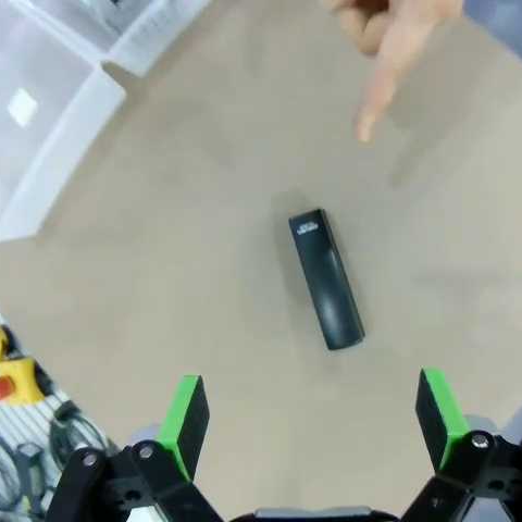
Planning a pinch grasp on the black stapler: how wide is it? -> 3.1 cm
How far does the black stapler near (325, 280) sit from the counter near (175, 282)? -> 15.2 cm
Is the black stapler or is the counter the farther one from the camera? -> The counter
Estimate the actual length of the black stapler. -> 10.8 cm
